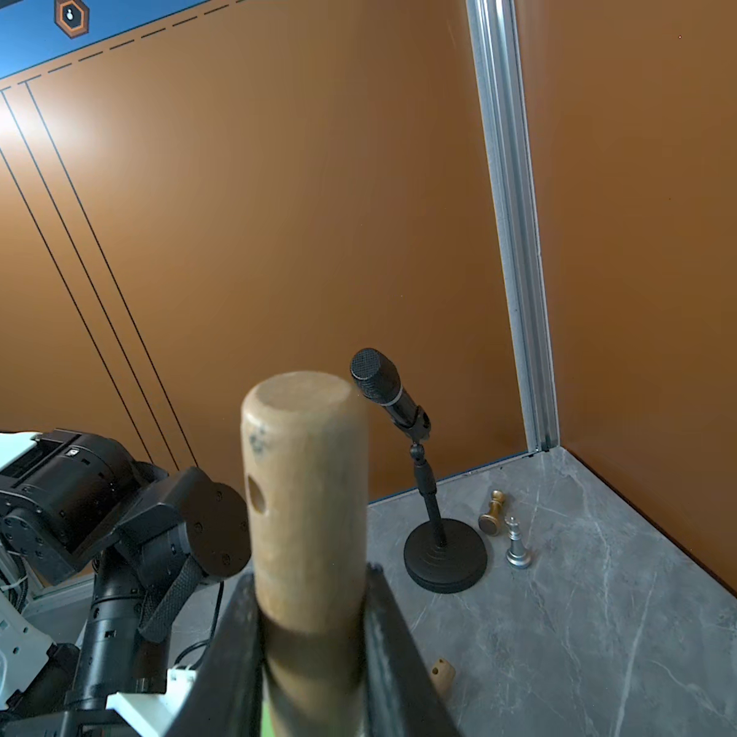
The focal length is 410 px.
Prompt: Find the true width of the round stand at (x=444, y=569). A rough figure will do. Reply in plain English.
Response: The real-world width of the round stand at (x=444, y=569) is close to 11 centimeters.

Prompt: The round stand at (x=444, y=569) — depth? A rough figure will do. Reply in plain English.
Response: From the viewpoint of this photo, the round stand at (x=444, y=569) is 56 centimeters away.

